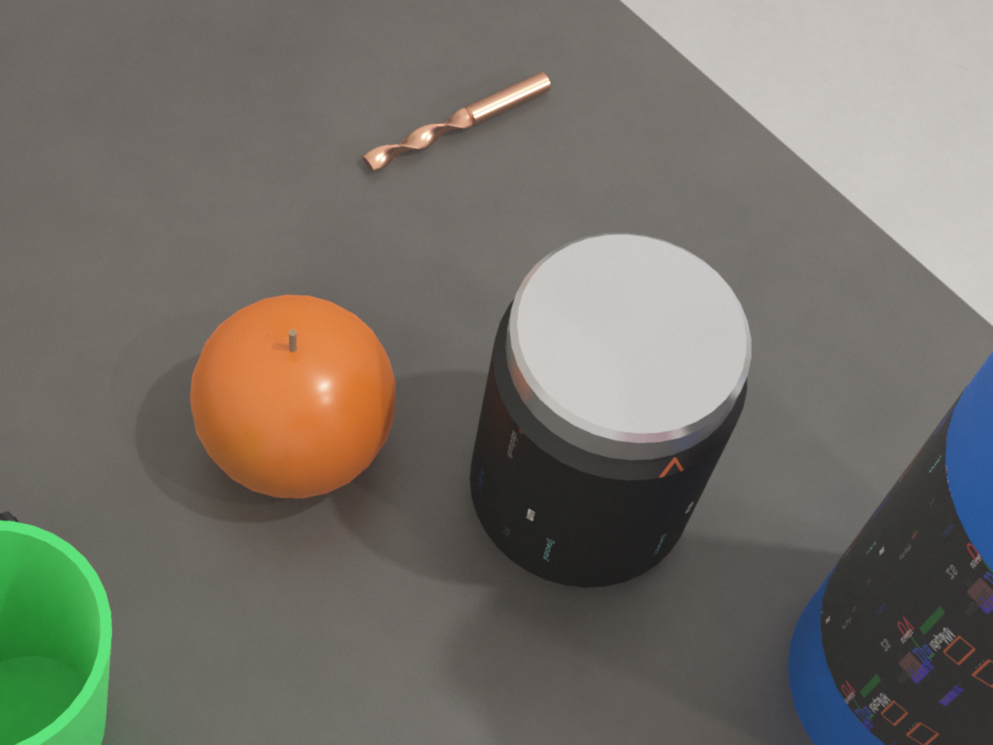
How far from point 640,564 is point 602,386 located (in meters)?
0.096

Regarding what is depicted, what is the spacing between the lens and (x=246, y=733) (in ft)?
1.662

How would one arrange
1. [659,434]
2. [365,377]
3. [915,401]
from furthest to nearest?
[915,401]
[365,377]
[659,434]

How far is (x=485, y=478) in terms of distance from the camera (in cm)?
52.0

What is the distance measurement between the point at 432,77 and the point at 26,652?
0.283 metres

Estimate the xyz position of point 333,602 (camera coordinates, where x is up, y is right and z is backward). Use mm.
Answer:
(-77, -55, -531)

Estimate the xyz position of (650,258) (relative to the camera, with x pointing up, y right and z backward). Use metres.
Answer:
(0.035, 0.047, -0.480)

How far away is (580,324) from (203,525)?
0.160 meters

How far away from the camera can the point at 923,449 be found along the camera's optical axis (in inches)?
17.03

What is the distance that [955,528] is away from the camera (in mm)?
398

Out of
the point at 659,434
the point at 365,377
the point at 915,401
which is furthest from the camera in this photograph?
the point at 915,401

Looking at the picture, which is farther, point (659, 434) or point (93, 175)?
point (93, 175)

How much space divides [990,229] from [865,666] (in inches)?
41.47

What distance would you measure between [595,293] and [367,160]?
7.06 inches

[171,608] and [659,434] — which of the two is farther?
[171,608]

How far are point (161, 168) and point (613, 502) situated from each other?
0.799ft

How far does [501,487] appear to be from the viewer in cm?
50.8

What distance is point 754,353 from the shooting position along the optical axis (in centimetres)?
59.7

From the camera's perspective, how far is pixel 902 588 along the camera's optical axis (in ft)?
1.422

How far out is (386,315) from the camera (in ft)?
1.933

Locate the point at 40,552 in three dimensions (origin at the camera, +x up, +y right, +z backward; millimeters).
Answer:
(-52, -131, -454)

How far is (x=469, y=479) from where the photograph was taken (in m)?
0.559
